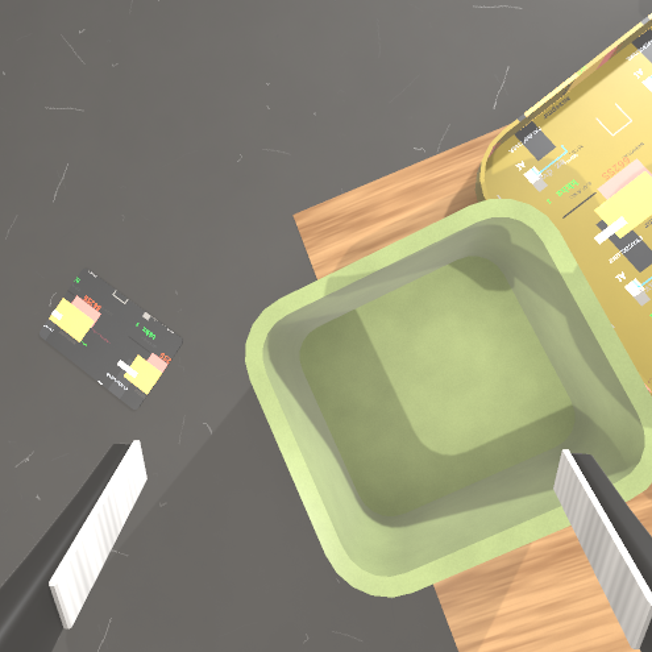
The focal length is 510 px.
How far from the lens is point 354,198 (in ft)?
1.025

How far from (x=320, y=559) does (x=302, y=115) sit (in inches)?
10.65

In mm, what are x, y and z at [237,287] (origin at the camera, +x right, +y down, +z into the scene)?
(-55, -24, 320)

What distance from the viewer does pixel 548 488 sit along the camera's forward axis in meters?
0.229

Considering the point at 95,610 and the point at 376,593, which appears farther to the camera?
the point at 95,610

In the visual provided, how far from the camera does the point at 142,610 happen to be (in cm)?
31.5

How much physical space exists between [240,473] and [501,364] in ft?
0.547

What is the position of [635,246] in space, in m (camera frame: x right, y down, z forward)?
(0.173, -0.045, 0.284)

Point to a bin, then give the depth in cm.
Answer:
[448,397], 29.4 cm

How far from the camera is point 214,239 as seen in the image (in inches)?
12.78

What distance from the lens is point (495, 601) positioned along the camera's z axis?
0.937 feet

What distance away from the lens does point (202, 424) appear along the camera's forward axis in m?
0.317

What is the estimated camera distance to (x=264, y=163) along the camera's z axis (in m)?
0.323

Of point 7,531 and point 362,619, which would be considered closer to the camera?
point 362,619

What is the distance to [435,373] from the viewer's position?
11.63 inches

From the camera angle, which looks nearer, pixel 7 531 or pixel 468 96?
pixel 468 96

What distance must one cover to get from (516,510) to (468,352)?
97mm

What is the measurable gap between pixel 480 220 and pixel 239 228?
0.162 m
